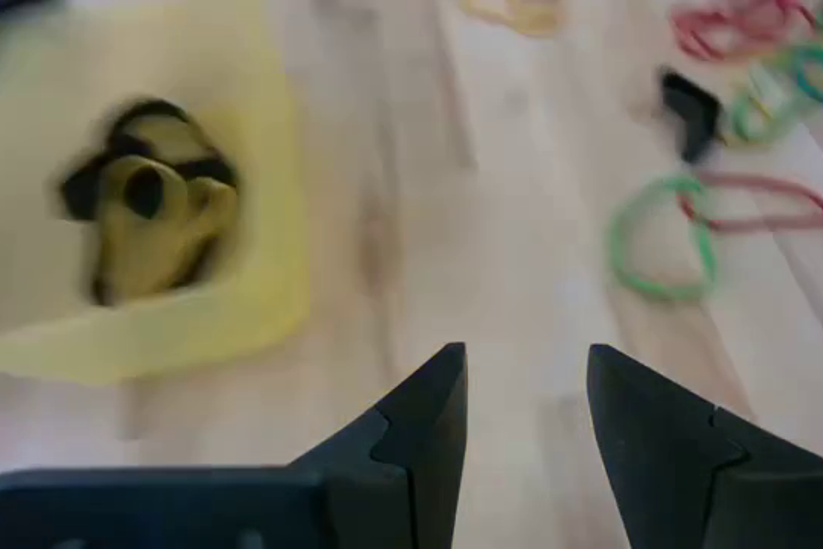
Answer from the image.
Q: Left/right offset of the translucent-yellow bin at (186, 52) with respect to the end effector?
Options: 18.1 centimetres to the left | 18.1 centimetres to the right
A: 18.1 centimetres to the left
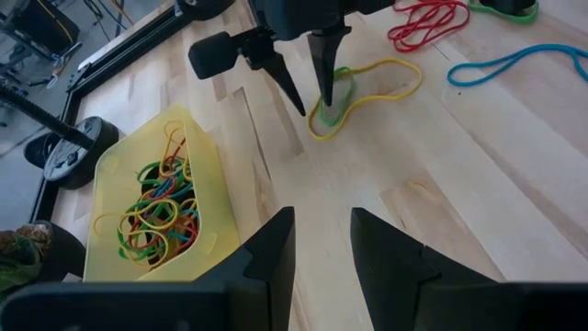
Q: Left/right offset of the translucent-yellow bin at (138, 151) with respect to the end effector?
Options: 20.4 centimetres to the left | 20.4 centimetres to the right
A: 20.4 centimetres to the left
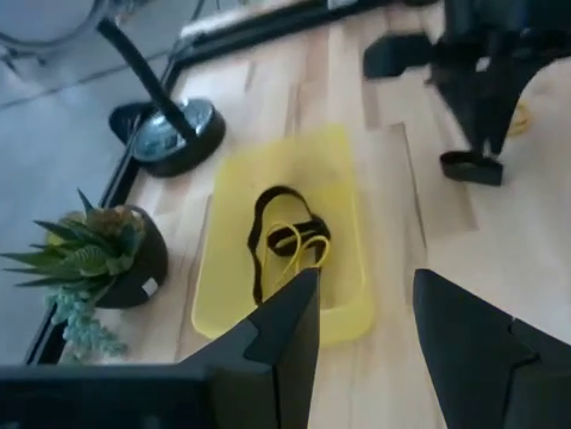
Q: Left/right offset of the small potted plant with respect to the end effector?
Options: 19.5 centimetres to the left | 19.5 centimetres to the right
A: 19.5 centimetres to the left
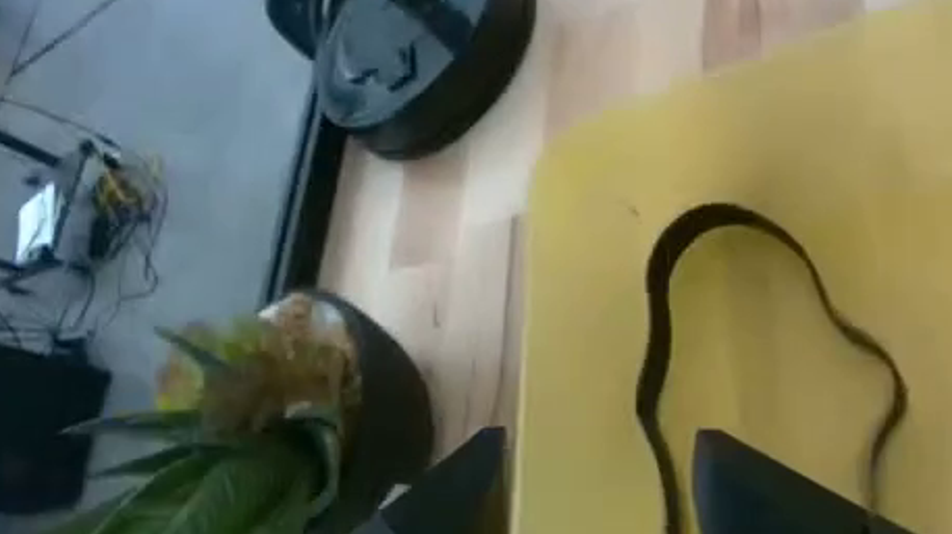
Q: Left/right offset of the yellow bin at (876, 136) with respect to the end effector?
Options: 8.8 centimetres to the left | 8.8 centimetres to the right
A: 8.8 centimetres to the right
